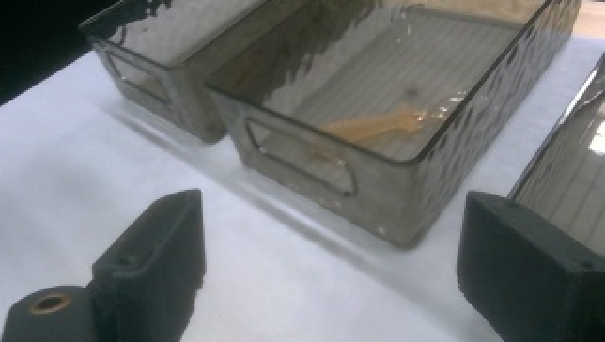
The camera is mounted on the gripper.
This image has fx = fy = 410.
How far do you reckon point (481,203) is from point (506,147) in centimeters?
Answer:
21.7cm
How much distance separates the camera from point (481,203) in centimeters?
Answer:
8.9cm
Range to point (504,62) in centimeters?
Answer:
22.8cm
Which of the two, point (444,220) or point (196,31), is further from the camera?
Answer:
Point (196,31)
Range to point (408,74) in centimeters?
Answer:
35.1cm
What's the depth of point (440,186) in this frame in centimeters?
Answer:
23.0cm
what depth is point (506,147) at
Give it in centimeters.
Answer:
28.0cm
